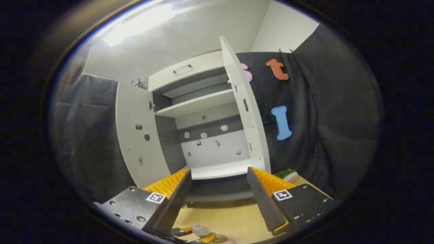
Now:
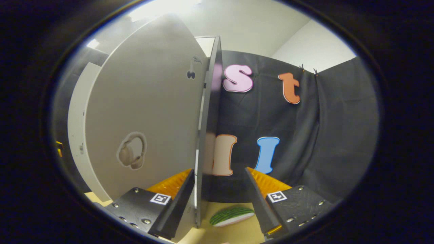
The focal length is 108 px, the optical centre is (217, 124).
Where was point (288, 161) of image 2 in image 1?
[300, 121]
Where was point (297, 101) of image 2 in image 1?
[287, 76]
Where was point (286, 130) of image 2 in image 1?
[288, 99]
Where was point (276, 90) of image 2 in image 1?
[269, 74]
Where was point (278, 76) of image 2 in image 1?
[266, 64]
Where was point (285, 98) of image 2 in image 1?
[277, 77]
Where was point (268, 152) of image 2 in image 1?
[282, 118]
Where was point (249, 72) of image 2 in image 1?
[246, 67]
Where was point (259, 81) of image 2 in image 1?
[256, 71]
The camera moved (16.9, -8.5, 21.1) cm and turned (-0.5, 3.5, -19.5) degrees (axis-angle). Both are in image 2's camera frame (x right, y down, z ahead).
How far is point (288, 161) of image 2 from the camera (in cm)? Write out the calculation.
Match in image 1: (300, 121)
Lens distortion: too large to triangulate
Depth ≈ 60.4 cm
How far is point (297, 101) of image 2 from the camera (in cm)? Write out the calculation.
Match in image 1: (287, 76)
Lens distortion: too large to triangulate
Depth ≈ 60.0 cm
